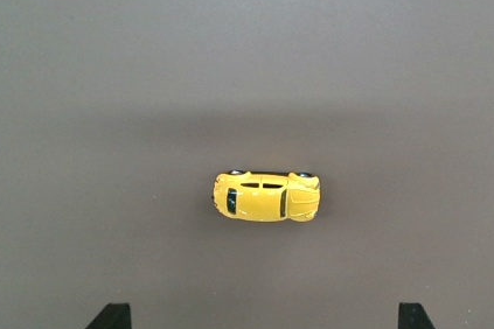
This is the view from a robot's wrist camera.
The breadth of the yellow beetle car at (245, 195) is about 4.6 cm.
